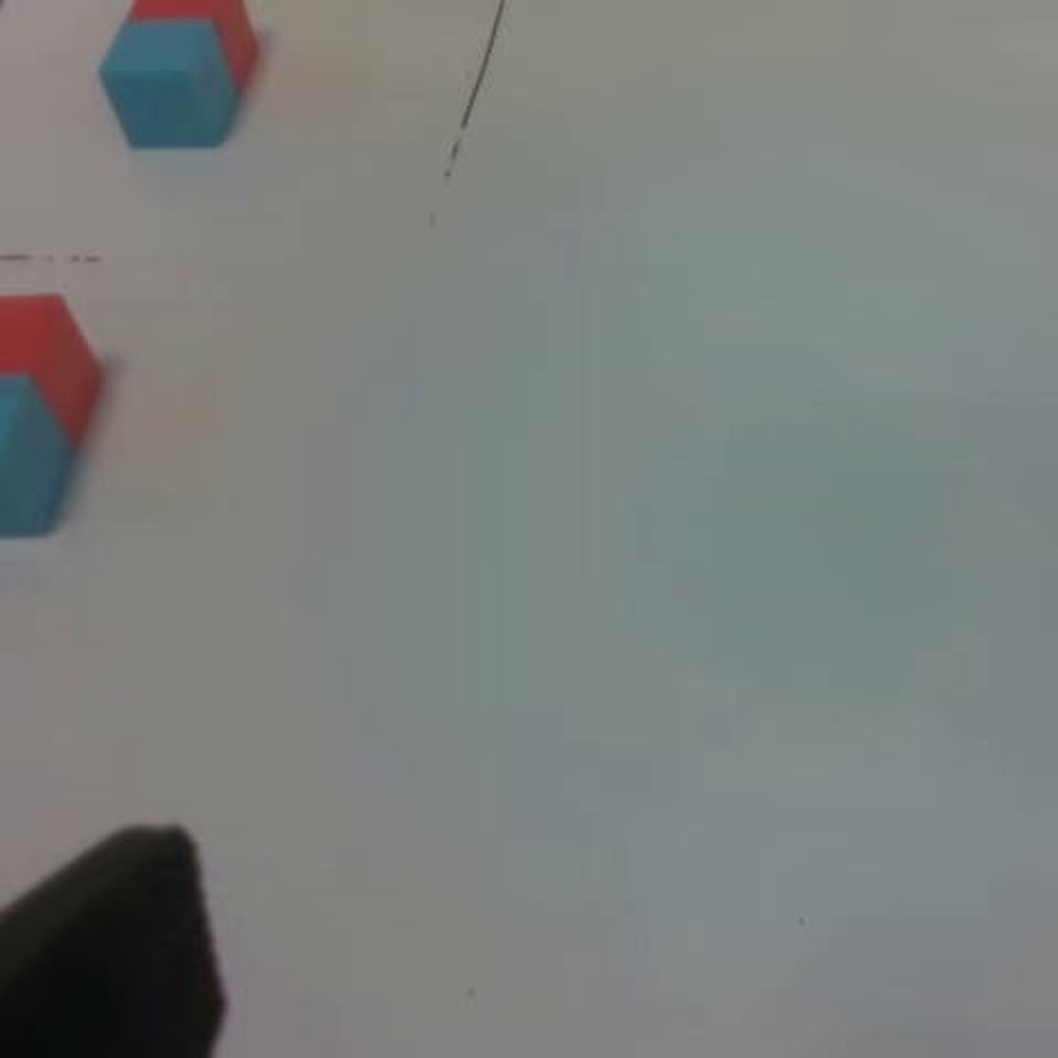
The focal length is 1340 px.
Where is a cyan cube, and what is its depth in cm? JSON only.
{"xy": [164, 76], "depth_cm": 55.2}
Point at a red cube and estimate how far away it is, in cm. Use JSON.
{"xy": [47, 351], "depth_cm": 45.1}
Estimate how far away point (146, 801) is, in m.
0.390
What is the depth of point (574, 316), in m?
0.518
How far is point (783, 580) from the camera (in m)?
0.439
